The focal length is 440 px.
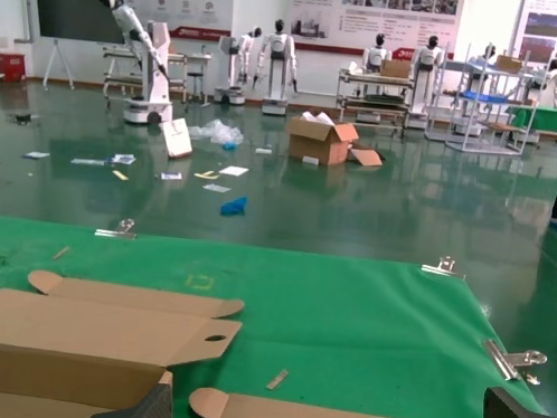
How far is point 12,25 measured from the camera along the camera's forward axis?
658.5 centimetres

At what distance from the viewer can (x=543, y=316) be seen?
2.09 metres

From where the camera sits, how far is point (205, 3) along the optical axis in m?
6.46

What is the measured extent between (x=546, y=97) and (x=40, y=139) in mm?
6261

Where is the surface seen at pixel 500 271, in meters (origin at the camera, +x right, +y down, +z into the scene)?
(1.333, 0.374, 2.554)

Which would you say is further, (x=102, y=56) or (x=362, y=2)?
(x=102, y=56)

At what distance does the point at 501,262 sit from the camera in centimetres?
267.5

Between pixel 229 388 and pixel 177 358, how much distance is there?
75 millimetres

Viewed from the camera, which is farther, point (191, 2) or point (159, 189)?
point (191, 2)

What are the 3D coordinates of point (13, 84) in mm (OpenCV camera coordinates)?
(-4231, -1997, 7190)

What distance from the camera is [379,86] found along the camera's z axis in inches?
255.15

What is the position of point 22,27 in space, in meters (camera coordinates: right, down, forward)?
(-3.768, -2.684, 6.618)

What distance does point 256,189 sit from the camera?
11.786 ft

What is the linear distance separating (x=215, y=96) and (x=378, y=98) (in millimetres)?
2488

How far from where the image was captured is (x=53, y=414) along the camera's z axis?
425 mm

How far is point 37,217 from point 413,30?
5469 millimetres

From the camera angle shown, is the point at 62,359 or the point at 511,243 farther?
the point at 511,243

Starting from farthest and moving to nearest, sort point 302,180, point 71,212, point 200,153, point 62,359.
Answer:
1. point 200,153
2. point 302,180
3. point 71,212
4. point 62,359

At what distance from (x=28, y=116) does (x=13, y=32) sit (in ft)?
7.34

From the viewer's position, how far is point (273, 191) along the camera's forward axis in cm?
357.0

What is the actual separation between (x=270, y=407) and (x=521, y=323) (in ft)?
6.55

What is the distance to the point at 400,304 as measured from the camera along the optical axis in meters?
0.67

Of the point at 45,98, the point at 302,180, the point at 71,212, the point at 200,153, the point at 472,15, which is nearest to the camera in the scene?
the point at 71,212
